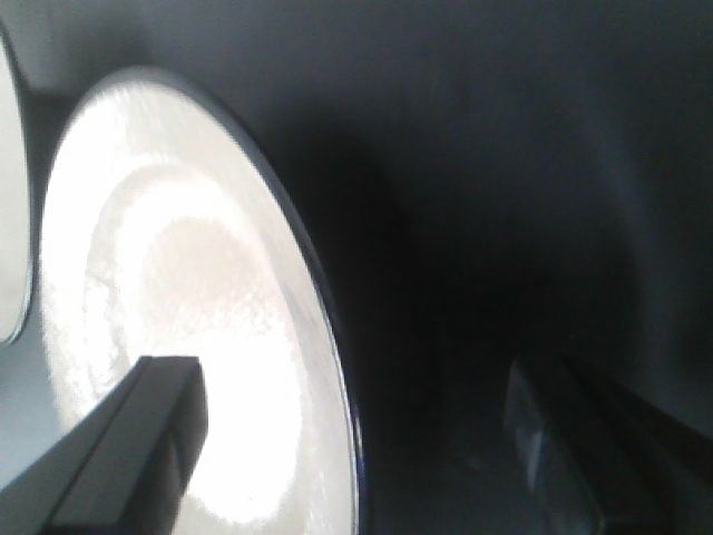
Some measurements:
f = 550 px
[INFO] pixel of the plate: (191, 302)
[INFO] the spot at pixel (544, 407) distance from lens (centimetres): 8.9
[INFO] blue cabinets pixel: Not in the image
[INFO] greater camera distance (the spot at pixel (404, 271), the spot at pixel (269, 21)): spot at pixel (269, 21)
